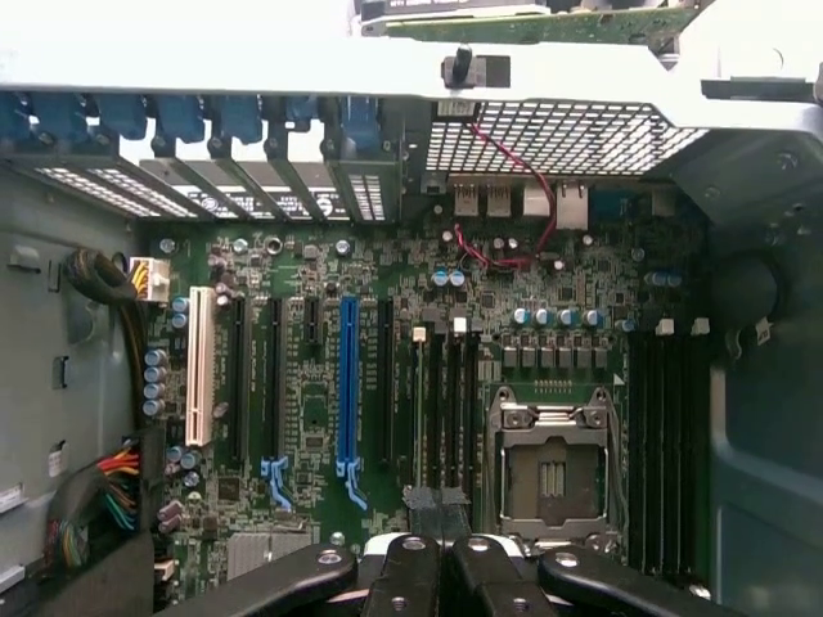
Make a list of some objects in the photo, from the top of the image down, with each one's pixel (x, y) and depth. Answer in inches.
- red wire: [521, 261], 11.5 in
- multicolored cable bundle: [139, 277], 10.3 in
- white PCI slot: [202, 300], 10.9 in
- black RAM slot: [311, 307], 11.1 in
- black RAM slot: [471, 347], 11.3 in
- black PCIe slot: [238, 356], 11.1 in
- black RAM slot: [638, 360], 11.5 in
- green motherboard: [358, 368], 11.3 in
- black RAM slot: [674, 395], 11.4 in
- black PCIe slot: [274, 396], 11.1 in
- black PCIe slot: [435, 400], 11.3 in
- black RAM slot: [383, 418], 11.2 in
- black PCIe slot: [452, 419], 11.3 in
- blue PCIe slot: [347, 463], 11.0 in
- multicolored cable bundle: [121, 471], 10.0 in
- multicolored cable bundle: [64, 539], 8.4 in

